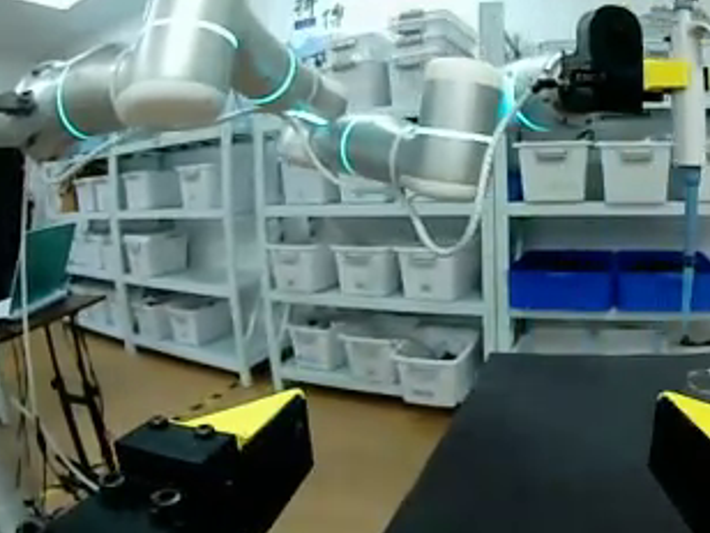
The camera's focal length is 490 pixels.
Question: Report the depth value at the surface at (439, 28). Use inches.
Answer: 72.9 inches

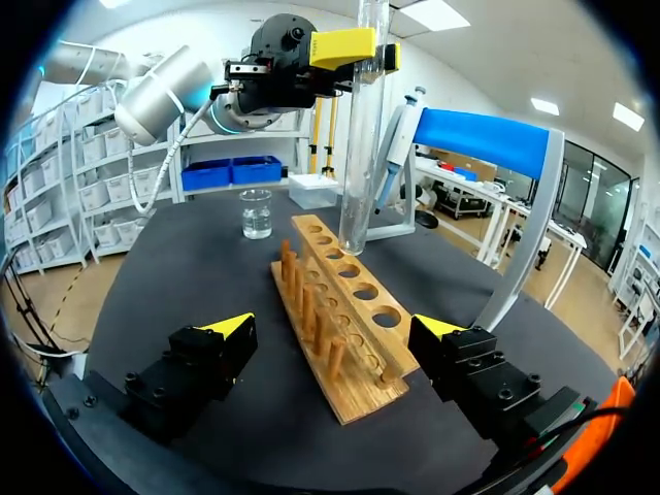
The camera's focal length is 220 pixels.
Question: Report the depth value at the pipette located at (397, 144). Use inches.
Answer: 11.9 inches

